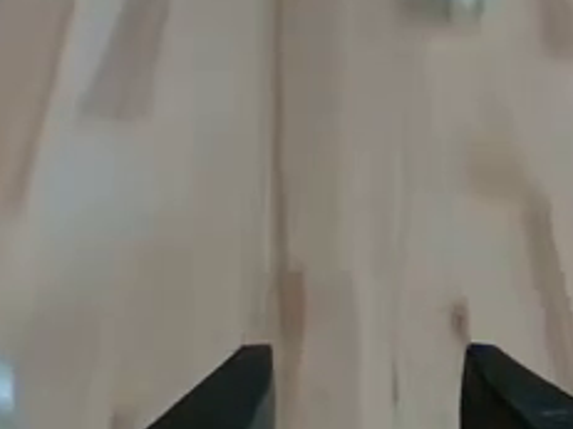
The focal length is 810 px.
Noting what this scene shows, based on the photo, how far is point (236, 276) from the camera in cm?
31.1

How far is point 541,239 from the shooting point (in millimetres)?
342

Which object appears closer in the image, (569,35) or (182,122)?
(182,122)

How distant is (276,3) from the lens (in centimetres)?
41.3

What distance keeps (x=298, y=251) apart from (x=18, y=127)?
12.9 cm

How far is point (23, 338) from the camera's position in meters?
0.284

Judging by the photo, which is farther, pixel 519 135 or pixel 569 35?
pixel 569 35

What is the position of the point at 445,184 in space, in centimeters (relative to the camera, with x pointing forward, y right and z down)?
(35.3, 7.0, -1.3)

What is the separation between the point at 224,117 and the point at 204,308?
3.86 inches

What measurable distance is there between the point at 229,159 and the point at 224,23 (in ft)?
0.288

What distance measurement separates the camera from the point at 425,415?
28.5cm

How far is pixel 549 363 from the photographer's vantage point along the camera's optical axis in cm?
30.5

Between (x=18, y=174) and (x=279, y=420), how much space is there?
14.5 centimetres

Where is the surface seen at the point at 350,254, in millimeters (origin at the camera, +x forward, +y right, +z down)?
(325, 26, 16)

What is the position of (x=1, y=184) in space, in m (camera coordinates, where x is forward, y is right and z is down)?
(0.324, -0.113, -0.012)

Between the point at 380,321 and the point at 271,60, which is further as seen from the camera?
the point at 271,60

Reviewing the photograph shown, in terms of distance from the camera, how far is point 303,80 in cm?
38.1

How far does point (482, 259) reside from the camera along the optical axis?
33.1cm

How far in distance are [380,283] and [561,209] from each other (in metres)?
0.096

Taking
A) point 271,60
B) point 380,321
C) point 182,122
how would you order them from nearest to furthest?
point 380,321, point 182,122, point 271,60

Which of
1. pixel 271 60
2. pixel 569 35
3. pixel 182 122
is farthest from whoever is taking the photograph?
pixel 569 35

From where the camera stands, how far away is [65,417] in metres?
0.268

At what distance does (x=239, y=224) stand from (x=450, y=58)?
0.152 metres
